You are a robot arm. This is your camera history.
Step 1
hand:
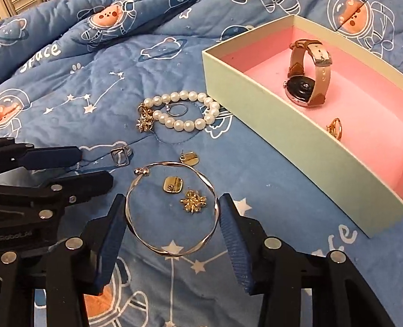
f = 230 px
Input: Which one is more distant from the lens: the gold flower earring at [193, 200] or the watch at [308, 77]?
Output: watch
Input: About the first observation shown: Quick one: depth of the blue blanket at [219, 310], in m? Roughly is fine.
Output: 0.12
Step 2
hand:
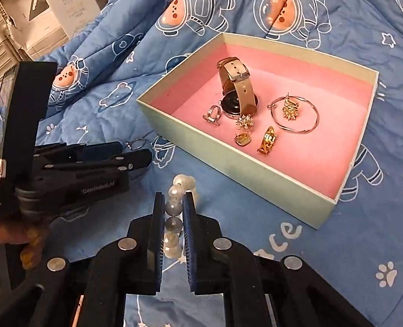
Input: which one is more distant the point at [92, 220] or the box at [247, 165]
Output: point at [92, 220]
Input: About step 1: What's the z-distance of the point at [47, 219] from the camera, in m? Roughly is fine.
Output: 0.09
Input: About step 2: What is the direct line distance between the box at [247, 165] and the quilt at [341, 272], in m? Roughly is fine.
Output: 0.11
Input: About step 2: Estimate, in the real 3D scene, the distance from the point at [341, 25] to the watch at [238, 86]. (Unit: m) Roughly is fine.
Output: 0.19
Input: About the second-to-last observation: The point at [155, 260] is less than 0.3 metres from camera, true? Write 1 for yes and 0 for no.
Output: 1
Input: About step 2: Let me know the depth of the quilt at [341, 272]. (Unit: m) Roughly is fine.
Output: 0.13
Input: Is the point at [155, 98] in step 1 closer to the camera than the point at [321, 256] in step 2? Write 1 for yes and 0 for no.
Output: 0
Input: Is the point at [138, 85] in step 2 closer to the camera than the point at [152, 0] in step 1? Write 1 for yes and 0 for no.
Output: 0
